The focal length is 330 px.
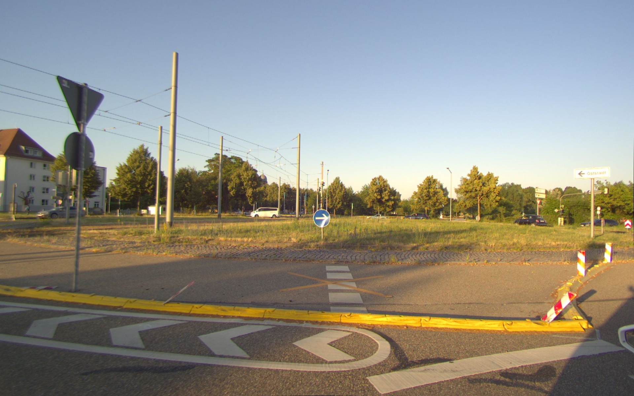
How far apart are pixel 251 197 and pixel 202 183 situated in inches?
597

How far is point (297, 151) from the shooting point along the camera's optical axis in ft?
109

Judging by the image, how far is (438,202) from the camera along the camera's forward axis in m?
66.5

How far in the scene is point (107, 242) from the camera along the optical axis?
10.0m

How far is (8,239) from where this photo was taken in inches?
435

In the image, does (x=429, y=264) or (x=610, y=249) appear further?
(x=610, y=249)

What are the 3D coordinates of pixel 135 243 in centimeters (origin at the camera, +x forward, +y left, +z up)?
(982, 556, -124)

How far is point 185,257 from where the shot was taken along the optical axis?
8.15 m

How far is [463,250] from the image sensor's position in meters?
9.50

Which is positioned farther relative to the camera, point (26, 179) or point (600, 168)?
point (26, 179)

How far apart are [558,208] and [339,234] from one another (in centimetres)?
5931

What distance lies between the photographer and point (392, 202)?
7299 cm

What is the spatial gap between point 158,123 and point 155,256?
6.39 meters

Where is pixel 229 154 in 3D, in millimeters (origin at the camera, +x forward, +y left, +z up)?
(75892, 20948, 10237)

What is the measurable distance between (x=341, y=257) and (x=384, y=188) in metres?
64.4

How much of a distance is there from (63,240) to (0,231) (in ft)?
21.7

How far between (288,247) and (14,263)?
616cm

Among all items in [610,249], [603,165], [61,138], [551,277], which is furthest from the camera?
[603,165]

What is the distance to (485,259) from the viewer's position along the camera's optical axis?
27.6 ft

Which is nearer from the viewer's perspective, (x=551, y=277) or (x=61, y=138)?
(x=61, y=138)

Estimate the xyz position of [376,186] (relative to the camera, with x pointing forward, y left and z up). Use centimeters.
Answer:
(6942, -1211, 280)

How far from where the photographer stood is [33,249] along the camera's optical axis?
9.17 metres

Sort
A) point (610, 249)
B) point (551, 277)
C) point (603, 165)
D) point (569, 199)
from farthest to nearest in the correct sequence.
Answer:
point (569, 199)
point (603, 165)
point (610, 249)
point (551, 277)
